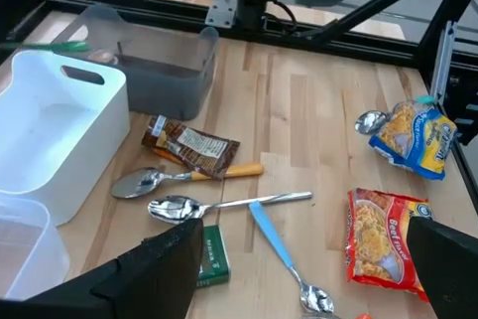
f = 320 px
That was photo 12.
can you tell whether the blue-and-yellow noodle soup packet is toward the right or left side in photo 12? Right
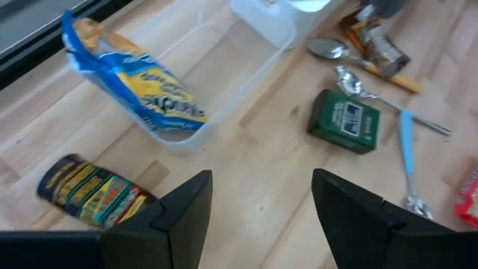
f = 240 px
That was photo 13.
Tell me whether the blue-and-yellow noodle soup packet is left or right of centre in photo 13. Left
